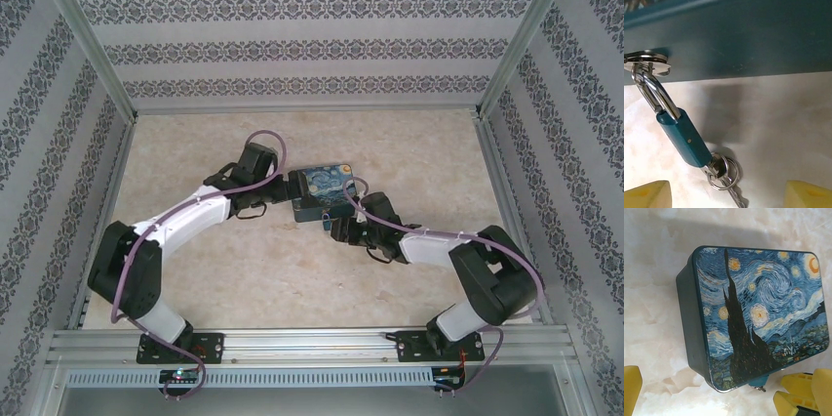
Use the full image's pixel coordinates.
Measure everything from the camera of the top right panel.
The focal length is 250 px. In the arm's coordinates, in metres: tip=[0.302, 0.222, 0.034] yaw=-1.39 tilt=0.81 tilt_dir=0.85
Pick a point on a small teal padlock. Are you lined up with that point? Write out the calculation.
Small teal padlock: pixel (683, 138)
Spot straight below the gripper: (755, 183)
Gap right in the image ≈ -0.019 m
Gap up in the image ≈ 0.021 m
Image right, in the arm's axes = (cos(yaw), sin(yaw)) = (cos(-1.39), sin(-1.39)) = (0.180, -0.984)
Image up, in the arm's axes = (-sin(yaw), cos(yaw)) = (0.984, 0.180)
Move = gap right * image right + gap up * image up = -0.019 * (0.180, -0.984) + 0.021 * (0.984, 0.180) = (0.017, 0.022) m
Target = tip + move = (0.302, 0.222) + (0.017, 0.022) = (0.319, 0.244) m
Distance to move = sqrt(0.017^2 + 0.022^2) = 0.028 m
Lined up (within 0.02 m)? 0.028 >= 0.02, so no
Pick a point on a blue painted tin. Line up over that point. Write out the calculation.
Blue painted tin: pixel (776, 28)
Spot straight below the gripper: (755, 183)
Gap right in the image ≈ 0.035 m
Gap up in the image ≈ 0.045 m
Image right, in the arm's axes = (cos(yaw), sin(yaw)) = (cos(-1.39), sin(-1.39)) = (0.180, -0.984)
Image up, in the arm's axes = (-sin(yaw), cos(yaw)) = (0.984, 0.180)
Move = gap right * image right + gap up * image up = 0.035 * (0.180, -0.984) + 0.045 * (0.984, 0.180) = (0.051, -0.026) m
Target = tip + move = (0.302, 0.222) + (0.051, -0.026) = (0.353, 0.196) m
Distance to move = sqrt(0.051^2 + (-0.026)^2) = 0.057 m
Lined up before moving (within 0.02 m)? 0.057 >= 0.02, so no
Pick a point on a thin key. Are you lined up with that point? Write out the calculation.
Thin key: pixel (735, 196)
Spot straight below the gripper: (755, 183)
Gap right in the image ≈ -0.009 m
Gap up in the image ≈ -0.007 m
Image right, in the arm's axes = (cos(yaw), sin(yaw)) = (cos(-1.39), sin(-1.39)) = (0.180, -0.984)
Image up, in the arm's axes = (-sin(yaw), cos(yaw)) = (0.984, 0.180)
Move = gap right * image right + gap up * image up = -0.009 * (0.180, -0.984) + (-0.007) * (0.984, 0.180) = (-0.009, 0.008) m
Target = tip + move = (0.302, 0.222) + (-0.009, 0.008) = (0.293, 0.230) m
Distance to move = sqrt((-0.009)^2 + 0.008^2) = 0.012 m
Lined up (within 0.02 m)? 0.012 < 0.02, so yes
